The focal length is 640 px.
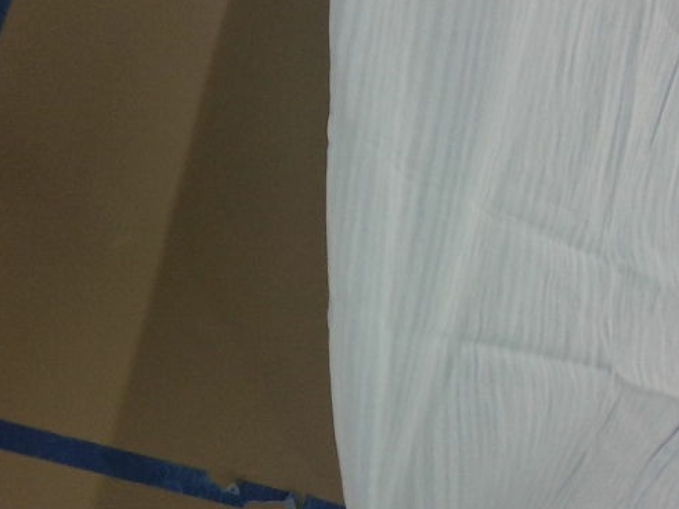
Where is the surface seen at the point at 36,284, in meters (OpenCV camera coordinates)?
(-0.106, 0.010, 0.221)

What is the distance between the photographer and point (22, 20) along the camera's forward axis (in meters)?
0.219

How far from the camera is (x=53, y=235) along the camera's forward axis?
0.222m

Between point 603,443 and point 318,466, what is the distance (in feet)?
0.368

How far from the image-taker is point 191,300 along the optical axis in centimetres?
23.1

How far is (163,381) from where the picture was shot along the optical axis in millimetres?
229

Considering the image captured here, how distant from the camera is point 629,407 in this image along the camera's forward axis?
260 mm

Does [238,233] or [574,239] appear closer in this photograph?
[238,233]

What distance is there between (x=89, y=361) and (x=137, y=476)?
4.4 centimetres

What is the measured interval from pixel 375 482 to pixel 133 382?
0.099 meters

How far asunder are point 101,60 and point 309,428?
153mm

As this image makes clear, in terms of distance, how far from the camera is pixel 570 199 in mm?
254

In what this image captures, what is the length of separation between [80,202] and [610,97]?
0.207m

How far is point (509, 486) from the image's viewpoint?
243mm

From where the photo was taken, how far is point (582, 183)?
255 mm

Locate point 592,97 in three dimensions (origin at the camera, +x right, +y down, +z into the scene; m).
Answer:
(0.100, -0.062, 0.256)

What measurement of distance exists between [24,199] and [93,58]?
0.055 meters

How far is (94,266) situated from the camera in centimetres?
22.5

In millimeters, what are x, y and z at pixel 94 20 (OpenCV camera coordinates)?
(-87, -84, 224)

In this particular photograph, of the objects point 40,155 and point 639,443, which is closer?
point 40,155
